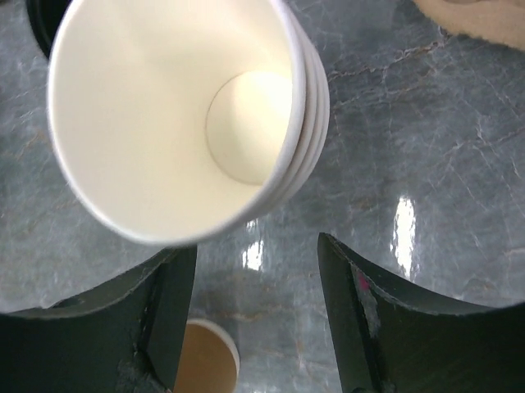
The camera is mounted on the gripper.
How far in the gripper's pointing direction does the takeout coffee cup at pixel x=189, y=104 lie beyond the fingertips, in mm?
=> Still 52 mm.
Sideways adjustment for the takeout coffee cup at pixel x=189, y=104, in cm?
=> Something like 3.2 cm to the left.
